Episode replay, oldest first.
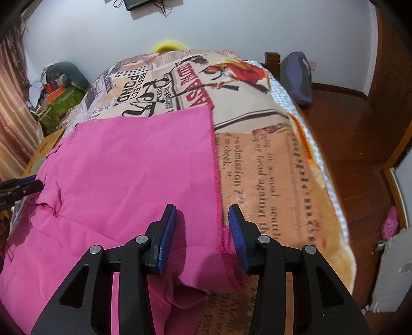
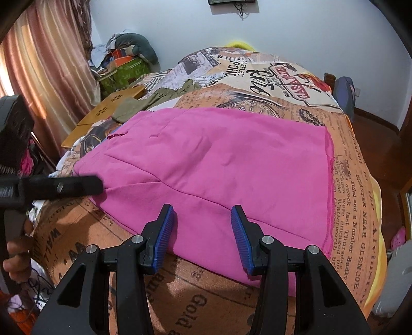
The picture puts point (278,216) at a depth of 11 centimetres.
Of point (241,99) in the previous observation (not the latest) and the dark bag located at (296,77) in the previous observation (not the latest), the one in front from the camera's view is point (241,99) in the previous observation (not the latest).
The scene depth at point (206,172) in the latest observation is 14 centimetres.
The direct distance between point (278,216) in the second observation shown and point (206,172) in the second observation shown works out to 7 centimetres.
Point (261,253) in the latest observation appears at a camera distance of 7 centimetres.
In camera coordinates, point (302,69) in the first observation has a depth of 83 centimetres.
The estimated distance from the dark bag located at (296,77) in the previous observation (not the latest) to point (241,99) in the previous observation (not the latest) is 108 centimetres.
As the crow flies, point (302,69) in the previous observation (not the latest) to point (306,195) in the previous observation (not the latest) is 124 centimetres.
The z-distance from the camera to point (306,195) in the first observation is 13 centimetres.
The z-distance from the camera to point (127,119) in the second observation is 45 centimetres.
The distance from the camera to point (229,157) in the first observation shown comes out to 16 centimetres.
